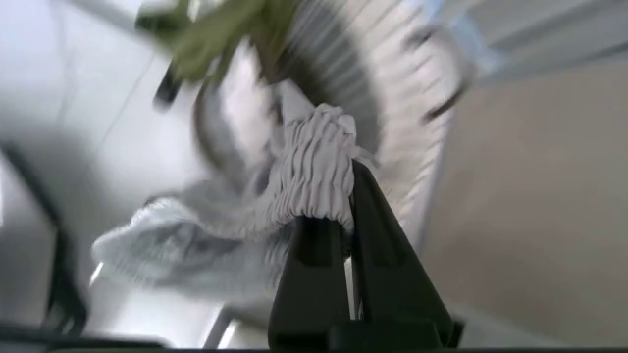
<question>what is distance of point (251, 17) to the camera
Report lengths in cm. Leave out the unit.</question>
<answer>32.1</answer>
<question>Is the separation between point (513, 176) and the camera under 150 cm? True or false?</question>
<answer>true</answer>
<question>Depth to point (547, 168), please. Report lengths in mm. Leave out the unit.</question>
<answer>849</answer>
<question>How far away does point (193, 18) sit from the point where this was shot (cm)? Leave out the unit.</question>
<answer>35.7</answer>
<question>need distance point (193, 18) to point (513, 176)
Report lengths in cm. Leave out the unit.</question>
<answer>92.7</answer>
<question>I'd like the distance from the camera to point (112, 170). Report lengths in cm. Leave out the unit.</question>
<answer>69.4</answer>
